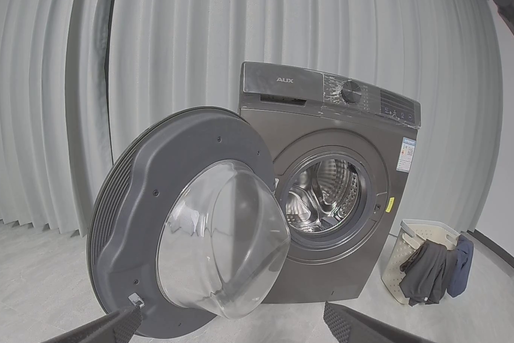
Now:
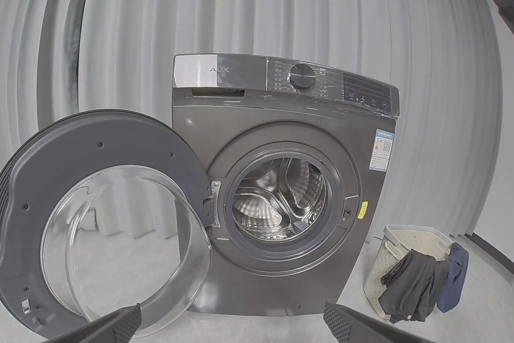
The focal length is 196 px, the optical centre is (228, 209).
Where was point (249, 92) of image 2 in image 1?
[309, 102]
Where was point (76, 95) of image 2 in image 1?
[105, 92]
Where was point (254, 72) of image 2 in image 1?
[313, 85]
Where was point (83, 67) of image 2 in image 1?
[114, 64]
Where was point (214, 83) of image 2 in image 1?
[281, 91]
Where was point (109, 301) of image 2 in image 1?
hidden
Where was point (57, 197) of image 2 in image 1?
[183, 184]
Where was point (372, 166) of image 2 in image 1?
[398, 167]
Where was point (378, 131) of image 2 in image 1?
[405, 139]
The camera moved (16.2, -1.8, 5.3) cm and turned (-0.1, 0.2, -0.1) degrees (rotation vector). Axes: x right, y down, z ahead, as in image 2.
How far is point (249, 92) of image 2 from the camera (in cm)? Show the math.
Same point in image 1: (309, 102)
Lens distortion: too large to triangulate
Estimated depth: about 39.1 cm
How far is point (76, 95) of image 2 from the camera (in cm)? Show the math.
Same point in image 1: (105, 92)
Lens distortion: too large to triangulate
Estimated depth: about 81.3 cm
